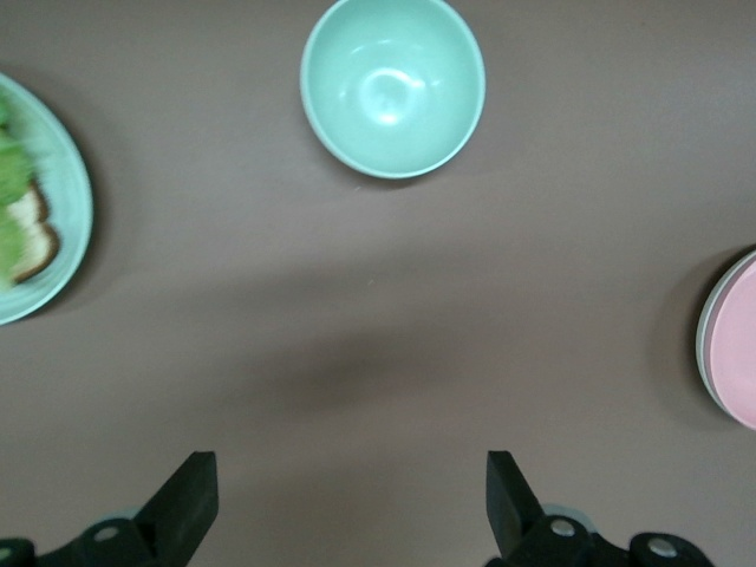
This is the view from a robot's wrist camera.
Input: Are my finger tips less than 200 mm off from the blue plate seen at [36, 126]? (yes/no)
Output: no
